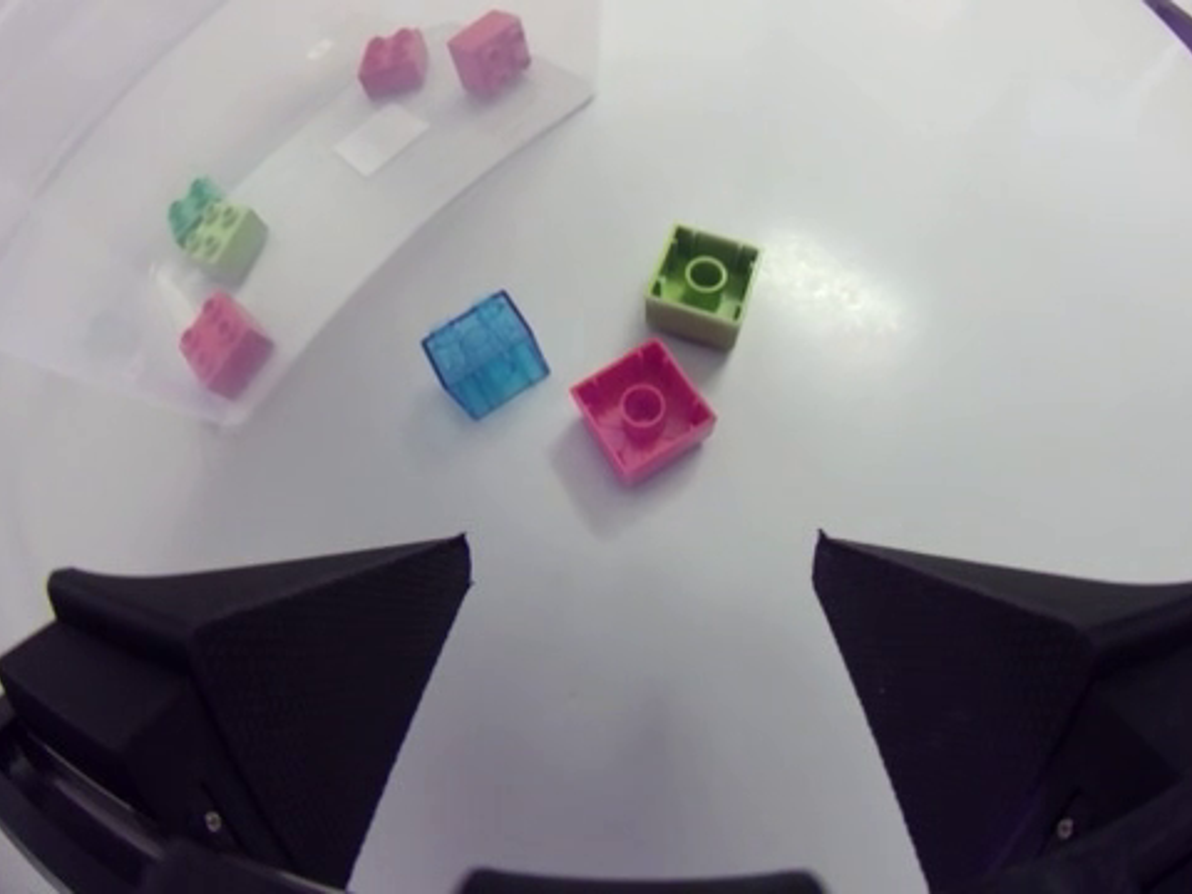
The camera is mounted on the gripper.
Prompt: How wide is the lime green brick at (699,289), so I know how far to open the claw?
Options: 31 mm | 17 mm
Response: 31 mm

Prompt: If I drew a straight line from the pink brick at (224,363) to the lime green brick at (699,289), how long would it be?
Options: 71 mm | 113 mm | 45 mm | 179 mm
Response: 179 mm

